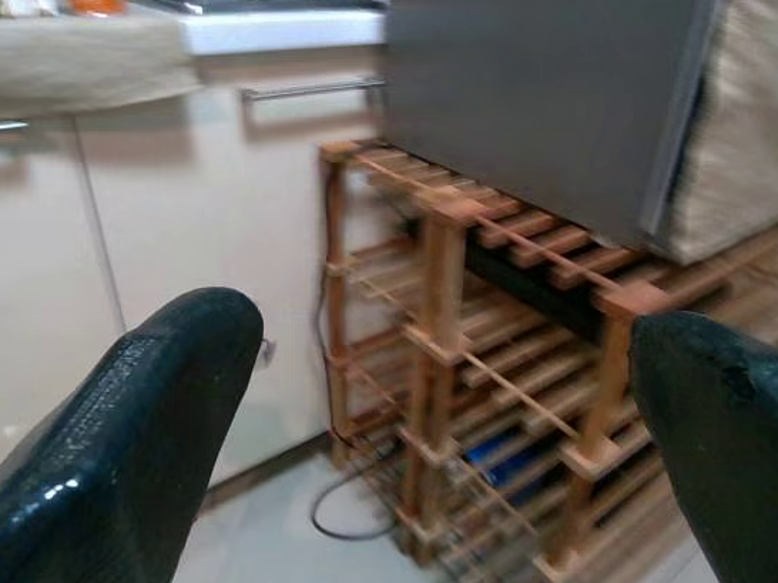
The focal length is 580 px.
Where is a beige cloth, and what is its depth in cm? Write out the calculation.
Location: (39, 66)
Edges: (62, 17), (69, 111)
Apparent size = √((69 − 62)² + (111 − 17)²) = 94 px
Physical size ≈ 8.3 cm
Depth = focal length × physical size ÷ apparent size = 580 × 8.3 ÷ 94 = 51.2 cm
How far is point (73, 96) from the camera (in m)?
0.546
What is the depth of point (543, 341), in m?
0.686
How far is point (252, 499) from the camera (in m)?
0.979
